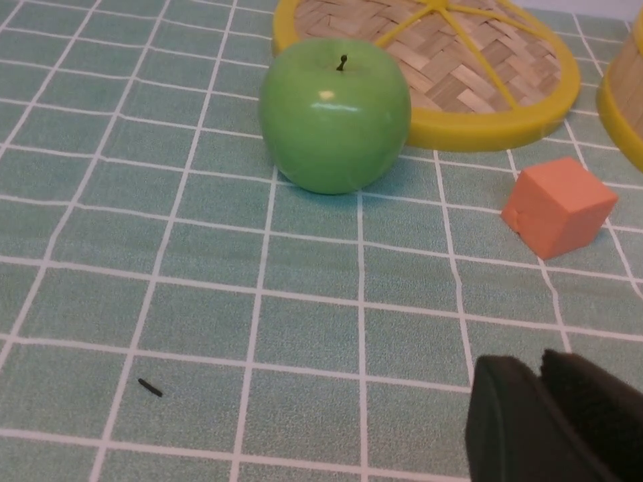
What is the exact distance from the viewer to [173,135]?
13.60 inches

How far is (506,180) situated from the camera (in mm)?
363

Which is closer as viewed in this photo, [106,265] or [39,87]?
[106,265]

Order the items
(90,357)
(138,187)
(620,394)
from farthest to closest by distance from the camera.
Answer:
(138,187) > (90,357) > (620,394)

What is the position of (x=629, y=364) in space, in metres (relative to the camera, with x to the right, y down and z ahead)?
(0.139, 0.056, 0.281)

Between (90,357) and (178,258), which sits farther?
(178,258)

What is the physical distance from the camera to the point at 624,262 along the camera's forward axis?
0.33m

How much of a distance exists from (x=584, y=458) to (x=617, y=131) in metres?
0.37

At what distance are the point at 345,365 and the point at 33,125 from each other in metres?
0.22

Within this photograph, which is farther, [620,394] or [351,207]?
[351,207]

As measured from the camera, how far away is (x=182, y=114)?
36.1cm

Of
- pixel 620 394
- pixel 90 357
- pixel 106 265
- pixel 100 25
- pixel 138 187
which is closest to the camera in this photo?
pixel 620 394

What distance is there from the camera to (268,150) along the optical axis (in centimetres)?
31.8

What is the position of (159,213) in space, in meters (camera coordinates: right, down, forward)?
(-0.082, -0.014, 0.301)

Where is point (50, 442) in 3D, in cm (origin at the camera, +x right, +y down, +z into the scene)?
(-9.7, 7.3, 21.4)

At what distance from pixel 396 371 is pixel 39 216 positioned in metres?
0.18

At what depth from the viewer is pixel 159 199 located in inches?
12.14

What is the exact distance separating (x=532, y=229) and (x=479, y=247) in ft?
0.09

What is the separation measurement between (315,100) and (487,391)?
0.20 meters

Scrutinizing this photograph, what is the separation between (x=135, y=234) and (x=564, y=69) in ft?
1.02

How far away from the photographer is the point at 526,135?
0.38 m

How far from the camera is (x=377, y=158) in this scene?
30.0 cm

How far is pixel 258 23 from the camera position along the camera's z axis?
45.0cm
